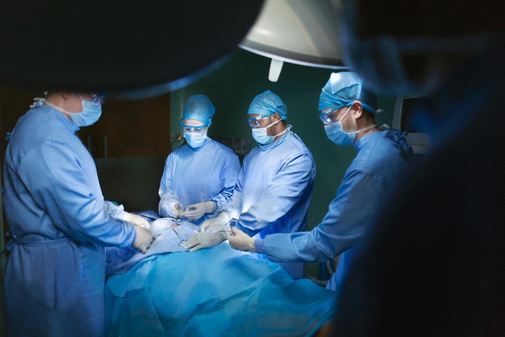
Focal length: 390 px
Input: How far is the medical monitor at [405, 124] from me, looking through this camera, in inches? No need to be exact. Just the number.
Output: 74
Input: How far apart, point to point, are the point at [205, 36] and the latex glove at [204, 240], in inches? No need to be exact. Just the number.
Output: 54
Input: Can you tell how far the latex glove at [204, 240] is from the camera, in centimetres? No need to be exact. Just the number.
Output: 188
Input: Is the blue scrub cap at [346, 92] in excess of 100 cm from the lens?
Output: Yes.
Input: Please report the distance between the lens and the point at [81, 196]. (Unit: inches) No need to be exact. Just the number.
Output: 59
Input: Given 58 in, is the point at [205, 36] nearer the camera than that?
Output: Yes.
